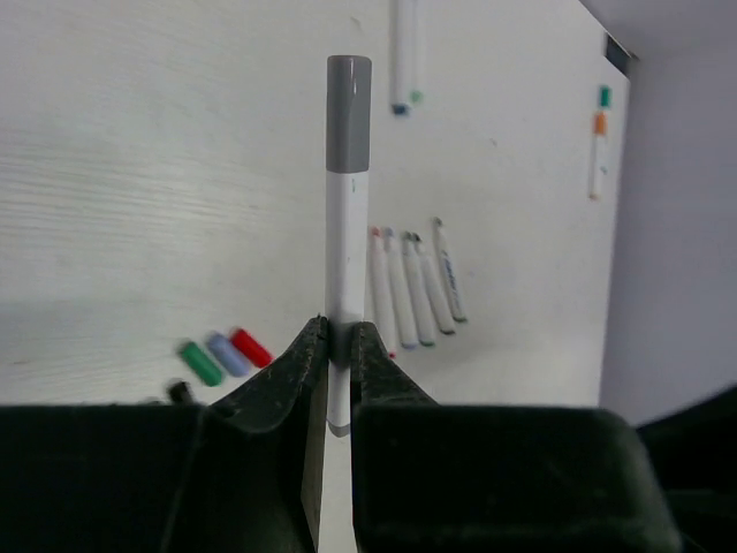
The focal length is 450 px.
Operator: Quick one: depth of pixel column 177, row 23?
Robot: 25.1 centimeters
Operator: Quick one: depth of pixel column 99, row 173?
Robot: 23.3 centimeters
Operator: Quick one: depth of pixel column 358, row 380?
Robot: 9.3 centimeters
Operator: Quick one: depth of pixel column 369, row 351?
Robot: 11.1 centimeters
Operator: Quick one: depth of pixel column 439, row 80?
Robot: 40.7 centimeters
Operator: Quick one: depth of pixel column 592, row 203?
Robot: 67.5 centimeters
